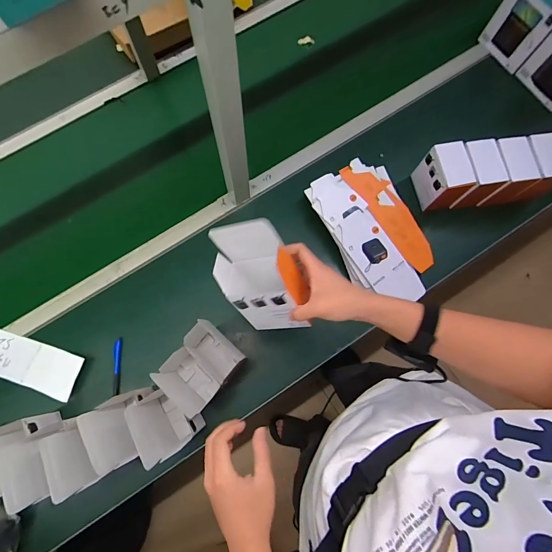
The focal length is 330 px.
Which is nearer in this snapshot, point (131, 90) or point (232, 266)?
point (232, 266)

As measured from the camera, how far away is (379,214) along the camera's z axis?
28.65 inches

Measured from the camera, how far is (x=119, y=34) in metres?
0.790

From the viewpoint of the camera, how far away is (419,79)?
934mm

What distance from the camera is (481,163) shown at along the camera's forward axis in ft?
2.326

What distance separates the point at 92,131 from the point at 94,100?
3.01 inches

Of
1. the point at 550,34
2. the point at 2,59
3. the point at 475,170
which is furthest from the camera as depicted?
the point at 550,34

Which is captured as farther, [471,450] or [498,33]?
[498,33]

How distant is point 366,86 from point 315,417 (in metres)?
1.133

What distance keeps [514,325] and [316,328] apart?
38.2 centimetres

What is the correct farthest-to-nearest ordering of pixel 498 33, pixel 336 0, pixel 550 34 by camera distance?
pixel 336 0 → pixel 498 33 → pixel 550 34

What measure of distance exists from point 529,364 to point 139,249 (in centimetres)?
72.0

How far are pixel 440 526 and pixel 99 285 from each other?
0.706 m

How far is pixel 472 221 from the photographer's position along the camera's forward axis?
0.826m

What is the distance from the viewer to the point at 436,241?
0.862 meters

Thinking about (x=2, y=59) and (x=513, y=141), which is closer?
(x=2, y=59)

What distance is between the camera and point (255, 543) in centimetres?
36.9

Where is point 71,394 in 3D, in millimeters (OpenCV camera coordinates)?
(-412, 238, 638)

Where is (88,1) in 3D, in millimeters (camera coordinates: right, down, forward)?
(-185, -270, 317)

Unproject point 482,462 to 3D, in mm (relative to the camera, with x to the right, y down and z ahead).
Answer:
(182, 165, 303)

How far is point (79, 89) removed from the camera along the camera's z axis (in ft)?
2.984

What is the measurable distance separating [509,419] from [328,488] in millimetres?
217

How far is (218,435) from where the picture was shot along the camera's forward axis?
414 mm
